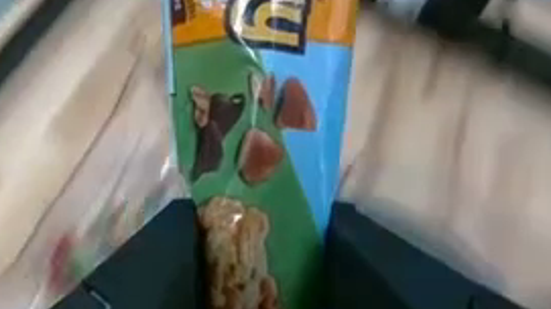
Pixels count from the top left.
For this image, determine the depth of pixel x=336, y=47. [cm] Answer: Approximately 10.2 cm.
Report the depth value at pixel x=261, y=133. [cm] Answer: Approximately 9.7 cm.
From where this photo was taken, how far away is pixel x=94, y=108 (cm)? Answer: Approximately 57.6 cm.
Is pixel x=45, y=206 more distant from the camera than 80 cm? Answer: No.
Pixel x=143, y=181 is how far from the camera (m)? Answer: Approximately 0.548 m.
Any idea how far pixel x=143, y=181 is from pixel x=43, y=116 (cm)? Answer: Approximately 10.6 cm.
